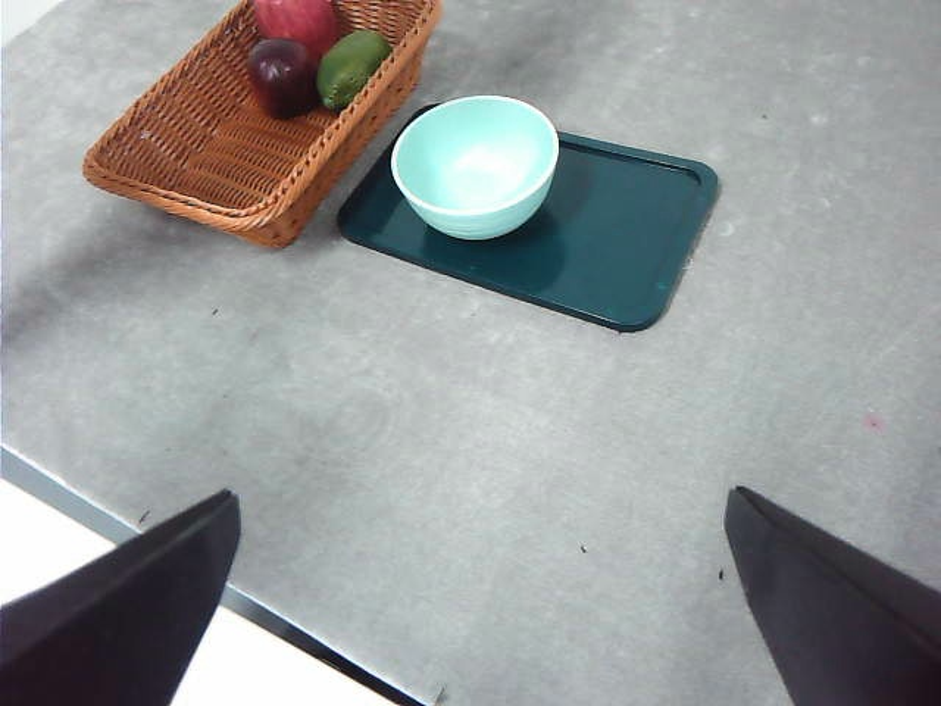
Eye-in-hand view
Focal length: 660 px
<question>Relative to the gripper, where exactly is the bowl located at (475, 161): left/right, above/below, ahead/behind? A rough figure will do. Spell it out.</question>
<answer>Left: zero inches, then up: one inch, then forward: seventeen inches.</answer>
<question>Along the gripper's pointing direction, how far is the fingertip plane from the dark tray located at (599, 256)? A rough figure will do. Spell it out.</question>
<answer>Fourteen inches.</answer>
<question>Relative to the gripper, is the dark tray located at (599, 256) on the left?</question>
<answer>Nope.</answer>
